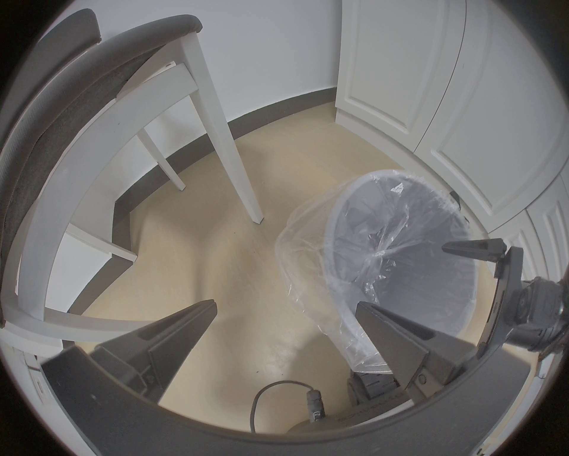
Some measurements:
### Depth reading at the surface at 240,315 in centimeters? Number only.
33.7

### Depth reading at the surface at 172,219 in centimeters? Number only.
47.7

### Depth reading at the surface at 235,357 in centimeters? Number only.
29.1

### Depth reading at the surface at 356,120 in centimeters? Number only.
53.7

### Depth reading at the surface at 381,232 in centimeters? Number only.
22.6

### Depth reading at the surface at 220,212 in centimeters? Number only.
47.0

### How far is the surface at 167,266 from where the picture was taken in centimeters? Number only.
40.4

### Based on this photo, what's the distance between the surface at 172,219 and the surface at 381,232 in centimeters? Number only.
61.5

